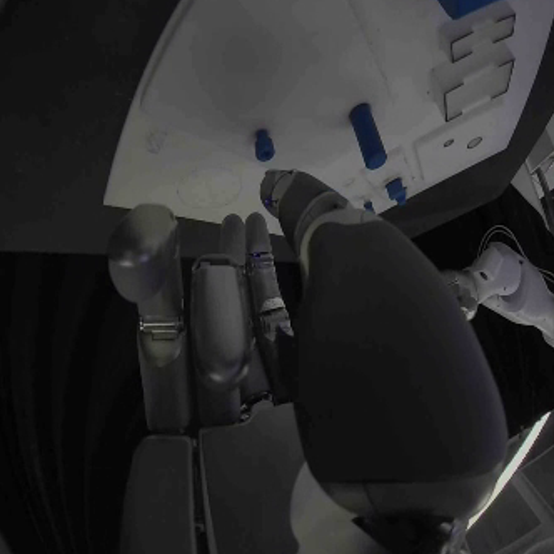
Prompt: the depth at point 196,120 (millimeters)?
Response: 115

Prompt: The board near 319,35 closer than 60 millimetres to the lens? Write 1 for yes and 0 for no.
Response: 0

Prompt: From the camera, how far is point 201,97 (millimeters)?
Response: 102

